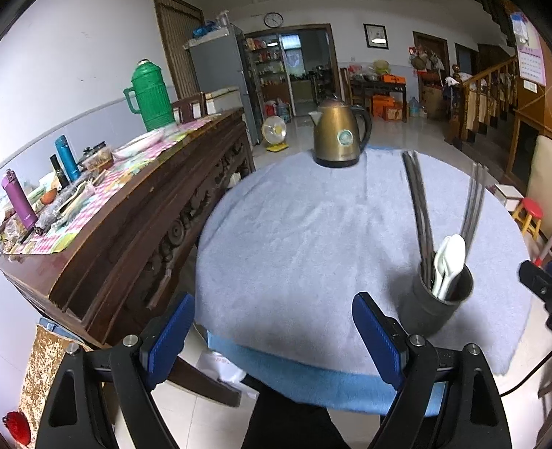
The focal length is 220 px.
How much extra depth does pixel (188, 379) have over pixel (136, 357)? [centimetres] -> 31.9 cm
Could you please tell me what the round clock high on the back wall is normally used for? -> It is normally used for telling the time.
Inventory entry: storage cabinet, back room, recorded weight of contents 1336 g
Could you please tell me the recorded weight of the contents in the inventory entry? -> 1336 g
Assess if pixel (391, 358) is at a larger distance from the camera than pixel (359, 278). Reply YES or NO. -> NO
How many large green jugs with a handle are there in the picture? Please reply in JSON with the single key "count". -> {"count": 1}
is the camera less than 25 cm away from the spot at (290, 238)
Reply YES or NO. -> NO
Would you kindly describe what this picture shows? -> Black gripper fingers reach over a pale cloth-covered table holding a metallic kettle and a grey container of long utensils, with a cluttered wooden surface on the left and a furnished room behind.
